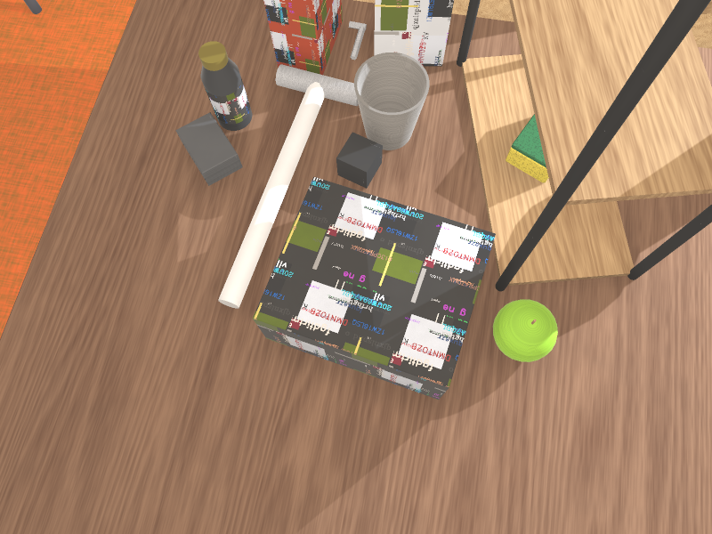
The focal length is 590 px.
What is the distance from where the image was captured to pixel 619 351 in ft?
2.139

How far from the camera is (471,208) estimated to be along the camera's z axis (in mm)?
715

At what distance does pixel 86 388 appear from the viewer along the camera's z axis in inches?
25.51

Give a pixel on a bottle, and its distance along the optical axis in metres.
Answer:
(224, 87), 0.679 metres

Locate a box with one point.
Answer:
[376, 287]

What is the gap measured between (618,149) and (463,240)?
0.568 ft

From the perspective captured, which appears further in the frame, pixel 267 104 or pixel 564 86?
pixel 267 104

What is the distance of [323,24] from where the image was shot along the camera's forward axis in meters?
0.724

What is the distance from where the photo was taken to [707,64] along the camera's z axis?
782mm

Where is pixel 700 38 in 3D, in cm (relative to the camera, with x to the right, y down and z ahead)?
(65.2, -43.1, 111.5)

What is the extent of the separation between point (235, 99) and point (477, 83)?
1.021ft

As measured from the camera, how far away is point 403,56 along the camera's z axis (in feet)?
2.227

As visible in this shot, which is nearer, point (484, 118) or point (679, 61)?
point (679, 61)

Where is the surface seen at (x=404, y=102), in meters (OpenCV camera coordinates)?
(0.061, -0.206, 0.738)

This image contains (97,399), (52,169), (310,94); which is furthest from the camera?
(52,169)

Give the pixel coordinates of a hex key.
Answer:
(359,37)

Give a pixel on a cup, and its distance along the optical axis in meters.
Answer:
(391,93), 0.734 meters

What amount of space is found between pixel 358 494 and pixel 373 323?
0.181m

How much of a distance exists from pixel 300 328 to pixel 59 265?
32.7 cm

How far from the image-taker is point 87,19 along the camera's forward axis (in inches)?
63.84

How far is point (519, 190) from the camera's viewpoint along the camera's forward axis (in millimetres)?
713
